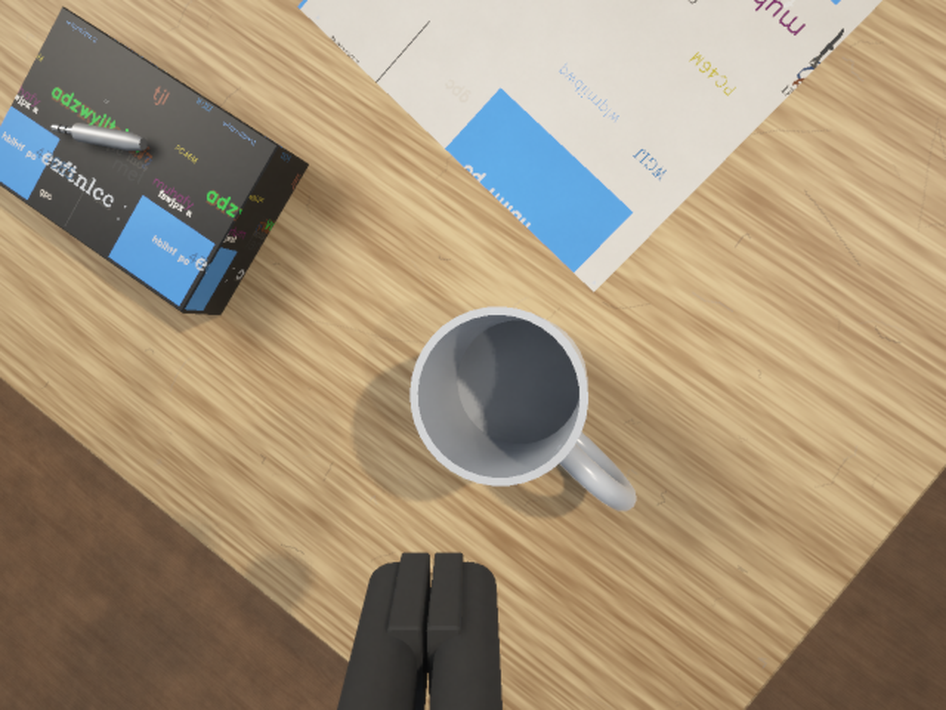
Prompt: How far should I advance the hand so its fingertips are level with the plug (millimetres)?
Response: 203 mm

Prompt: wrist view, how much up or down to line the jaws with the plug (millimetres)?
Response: 99 mm up

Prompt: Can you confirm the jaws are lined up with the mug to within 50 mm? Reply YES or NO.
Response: YES

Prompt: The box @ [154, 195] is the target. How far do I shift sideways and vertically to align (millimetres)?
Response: 144 mm left, then 72 mm up

